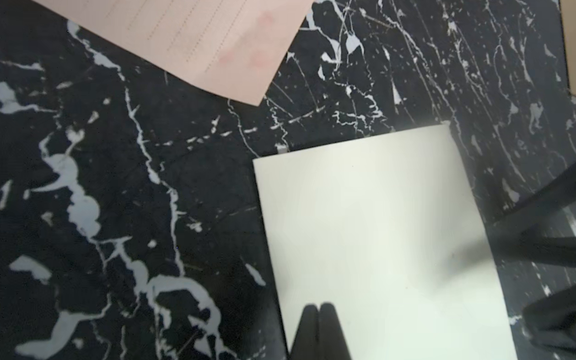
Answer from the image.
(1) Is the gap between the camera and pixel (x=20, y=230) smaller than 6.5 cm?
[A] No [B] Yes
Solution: [A] No
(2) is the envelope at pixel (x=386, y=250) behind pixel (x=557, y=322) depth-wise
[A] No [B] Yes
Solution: [B] Yes
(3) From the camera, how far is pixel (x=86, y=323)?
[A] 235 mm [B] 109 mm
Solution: [B] 109 mm
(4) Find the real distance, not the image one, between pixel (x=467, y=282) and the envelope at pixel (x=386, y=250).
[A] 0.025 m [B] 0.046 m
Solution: [B] 0.046 m
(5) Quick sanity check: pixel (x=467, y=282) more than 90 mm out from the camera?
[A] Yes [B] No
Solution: [A] Yes
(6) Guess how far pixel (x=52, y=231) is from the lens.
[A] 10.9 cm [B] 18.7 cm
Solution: [A] 10.9 cm
